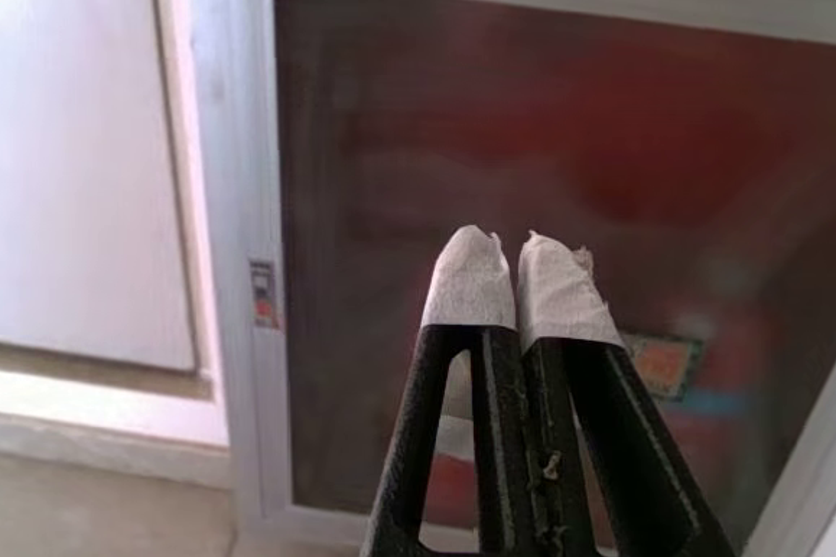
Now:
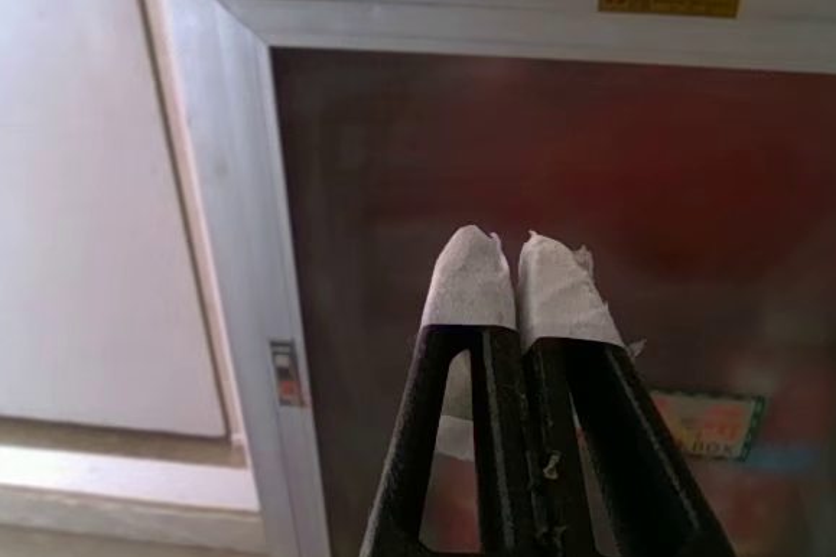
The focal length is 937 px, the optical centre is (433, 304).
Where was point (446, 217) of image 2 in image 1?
[426, 150]
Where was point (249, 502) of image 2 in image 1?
[214, 437]
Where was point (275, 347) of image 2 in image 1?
[254, 268]
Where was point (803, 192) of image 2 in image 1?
[746, 146]
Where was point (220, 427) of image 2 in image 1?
[189, 361]
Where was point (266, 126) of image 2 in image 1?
[263, 53]
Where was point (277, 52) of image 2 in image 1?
out of view
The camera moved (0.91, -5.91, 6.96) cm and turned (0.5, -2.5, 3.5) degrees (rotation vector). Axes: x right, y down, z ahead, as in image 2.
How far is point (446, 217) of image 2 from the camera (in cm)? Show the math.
Same point in image 1: (426, 150)
Lens distortion: small
Without the rotation = (426, 150) rotated by (-0.5, 2.5, -3.5) degrees = (458, 158)
Parallax in y = 158 - 217 = -59 px
Pixels from centre = 158 - 304 = -146 px
Depth = (focal length * move down - pixels from centre * move ahead) / parallax = (937 * (-5.91) - (-146) * 6.96) / (-59) = (-5537.67 - (-1016.16)) / (-59) = -4521.51 / (-59) = 76.6 cm
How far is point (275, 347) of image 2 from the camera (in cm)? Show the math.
Same point in image 1: (254, 268)
Lens distortion: small
Without the rotation = (254, 268) rotated by (-0.5, 2.5, -3.5) degrees = (294, 286)
Parallax in y = 286 - 347 = -61 px
Pixels from centre = 286 - 304 = -18 px
Depth = (focal length * move down - pixels from centre * move ahead) / parallax = (937 * (-5.91) - (-18) * 6.96) / (-61) = (-5537.67 - (-125.28)) / (-61) = -5412.39 / (-61) = 88.7 cm
